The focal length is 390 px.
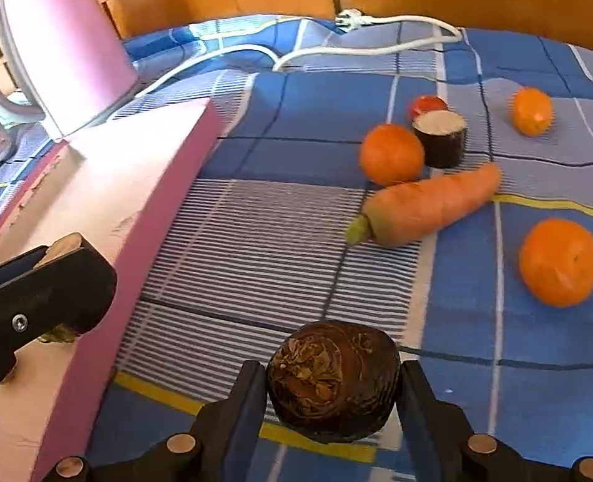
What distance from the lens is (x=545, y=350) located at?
129mm

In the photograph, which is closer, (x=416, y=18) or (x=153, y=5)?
(x=416, y=18)

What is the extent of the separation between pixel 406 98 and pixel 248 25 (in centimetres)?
30.2

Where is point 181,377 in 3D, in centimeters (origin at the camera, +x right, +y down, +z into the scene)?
(-5.3, 6.1, 16.1)

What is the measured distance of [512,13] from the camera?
35.5 centimetres

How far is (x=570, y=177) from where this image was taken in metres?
0.198

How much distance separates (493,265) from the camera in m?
0.169

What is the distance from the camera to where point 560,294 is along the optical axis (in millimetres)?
133

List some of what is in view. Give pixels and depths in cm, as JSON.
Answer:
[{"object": "dark wrinkled fruit", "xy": [334, 388], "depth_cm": 10.1}, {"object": "red fruit", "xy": [427, 105], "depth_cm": 24.4}, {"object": "carrot", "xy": [425, 203], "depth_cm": 17.7}]

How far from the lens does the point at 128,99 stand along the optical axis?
1.386ft

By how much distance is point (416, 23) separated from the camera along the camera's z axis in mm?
366

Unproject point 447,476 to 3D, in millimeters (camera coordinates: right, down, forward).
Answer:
(30, 47, 62)

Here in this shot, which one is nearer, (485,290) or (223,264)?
(485,290)

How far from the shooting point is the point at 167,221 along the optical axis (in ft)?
0.753

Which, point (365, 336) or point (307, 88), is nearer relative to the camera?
point (365, 336)

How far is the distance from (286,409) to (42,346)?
0.174 m

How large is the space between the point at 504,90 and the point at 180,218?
272 mm

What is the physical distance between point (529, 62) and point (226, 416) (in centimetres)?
40.2
